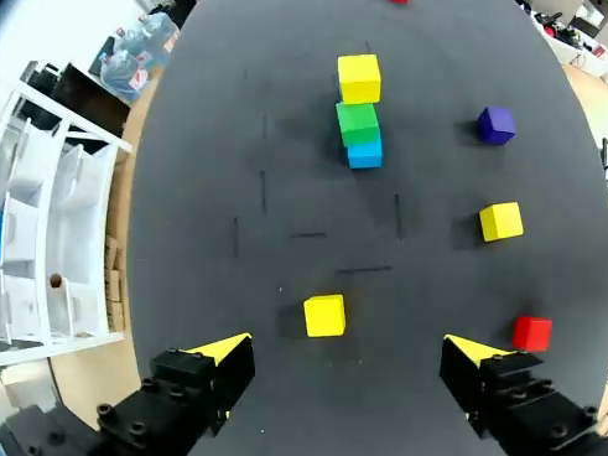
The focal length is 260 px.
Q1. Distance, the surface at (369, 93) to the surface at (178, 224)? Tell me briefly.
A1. Just about 9.6 inches.

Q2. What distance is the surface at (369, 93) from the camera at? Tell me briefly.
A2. Around 7.0 inches.

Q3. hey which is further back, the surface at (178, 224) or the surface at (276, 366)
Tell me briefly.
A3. The surface at (178, 224), by depth.

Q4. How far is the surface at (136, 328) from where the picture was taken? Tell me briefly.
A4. 11.0 inches or so.

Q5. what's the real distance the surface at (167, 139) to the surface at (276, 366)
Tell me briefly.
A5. Around 12.4 inches.

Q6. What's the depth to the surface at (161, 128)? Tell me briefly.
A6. 12.7 inches, roughly.

